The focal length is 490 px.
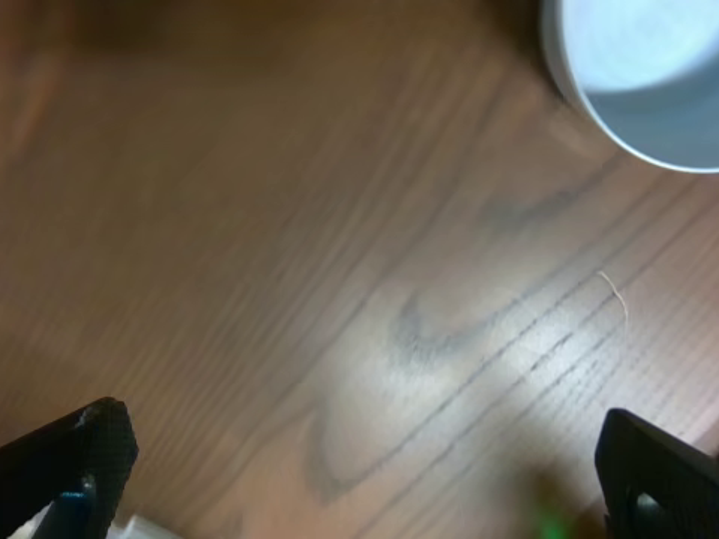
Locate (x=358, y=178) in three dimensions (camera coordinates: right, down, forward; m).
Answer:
(0.000, -0.040, 0.215)

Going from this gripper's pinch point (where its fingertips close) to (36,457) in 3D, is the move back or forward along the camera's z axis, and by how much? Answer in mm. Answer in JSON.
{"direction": "back", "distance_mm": 25}

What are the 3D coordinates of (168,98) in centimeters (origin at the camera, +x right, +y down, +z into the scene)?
(-7.9, -7.1, 20.1)

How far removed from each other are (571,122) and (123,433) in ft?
0.67

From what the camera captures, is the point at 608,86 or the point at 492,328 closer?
the point at 608,86

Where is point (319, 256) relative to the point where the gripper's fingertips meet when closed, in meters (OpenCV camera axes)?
(-0.018, -0.040, 0.130)

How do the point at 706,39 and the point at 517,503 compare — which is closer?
the point at 706,39

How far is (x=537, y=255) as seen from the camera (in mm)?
229

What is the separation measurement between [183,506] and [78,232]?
0.16 metres

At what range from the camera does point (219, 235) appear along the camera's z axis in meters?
0.22

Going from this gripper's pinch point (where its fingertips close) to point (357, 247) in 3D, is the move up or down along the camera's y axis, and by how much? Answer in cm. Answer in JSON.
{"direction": "up", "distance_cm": 4.4}

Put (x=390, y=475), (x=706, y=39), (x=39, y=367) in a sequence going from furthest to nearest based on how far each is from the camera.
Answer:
(x=390, y=475), (x=39, y=367), (x=706, y=39)

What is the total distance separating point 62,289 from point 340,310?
5.15 inches

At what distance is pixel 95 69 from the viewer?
196mm

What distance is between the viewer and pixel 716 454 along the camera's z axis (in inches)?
10.67

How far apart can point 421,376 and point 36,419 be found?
0.653ft

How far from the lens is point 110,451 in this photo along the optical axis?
89 millimetres

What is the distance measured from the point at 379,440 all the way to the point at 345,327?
0.07 metres

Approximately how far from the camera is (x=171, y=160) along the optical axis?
8.23 inches

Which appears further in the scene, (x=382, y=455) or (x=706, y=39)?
(x=382, y=455)

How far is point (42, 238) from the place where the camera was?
21.8cm

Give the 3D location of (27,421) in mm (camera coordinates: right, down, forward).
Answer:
(-171, 78, 248)

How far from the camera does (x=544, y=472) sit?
0.27 meters

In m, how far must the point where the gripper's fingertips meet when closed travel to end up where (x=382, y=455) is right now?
0.18

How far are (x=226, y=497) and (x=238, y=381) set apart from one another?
75mm

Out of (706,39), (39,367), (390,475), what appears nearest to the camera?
(706,39)

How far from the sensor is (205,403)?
248mm
